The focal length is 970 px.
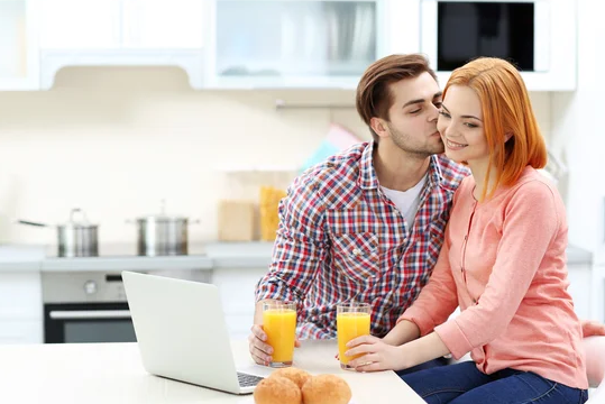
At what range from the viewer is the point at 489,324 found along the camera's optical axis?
6.37ft

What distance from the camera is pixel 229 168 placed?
4065 mm

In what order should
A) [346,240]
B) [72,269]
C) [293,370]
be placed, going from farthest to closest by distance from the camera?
[72,269], [346,240], [293,370]

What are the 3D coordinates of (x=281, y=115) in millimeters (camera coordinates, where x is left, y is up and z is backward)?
(90, 368, -4090)

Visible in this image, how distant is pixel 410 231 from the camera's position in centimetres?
235

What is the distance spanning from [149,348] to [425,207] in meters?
0.81

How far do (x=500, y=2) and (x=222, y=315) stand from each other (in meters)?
2.47

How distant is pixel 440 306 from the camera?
2.21 meters

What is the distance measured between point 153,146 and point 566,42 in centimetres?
173

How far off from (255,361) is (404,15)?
6.94 feet

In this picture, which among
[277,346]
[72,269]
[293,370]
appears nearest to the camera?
[293,370]

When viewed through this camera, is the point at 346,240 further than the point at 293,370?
Yes

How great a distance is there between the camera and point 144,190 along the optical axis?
4077 mm

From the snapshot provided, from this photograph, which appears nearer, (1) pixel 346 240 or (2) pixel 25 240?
(1) pixel 346 240

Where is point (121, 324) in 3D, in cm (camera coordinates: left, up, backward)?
(66, -45, -354)

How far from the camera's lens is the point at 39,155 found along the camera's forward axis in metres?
4.04

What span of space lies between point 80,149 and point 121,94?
0.29m

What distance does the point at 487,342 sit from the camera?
80.1 inches

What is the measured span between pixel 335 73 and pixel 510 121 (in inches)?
72.3

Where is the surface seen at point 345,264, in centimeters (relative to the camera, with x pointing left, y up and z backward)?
(-11, -15, -239)

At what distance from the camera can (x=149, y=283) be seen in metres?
1.79

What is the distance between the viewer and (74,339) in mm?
3518
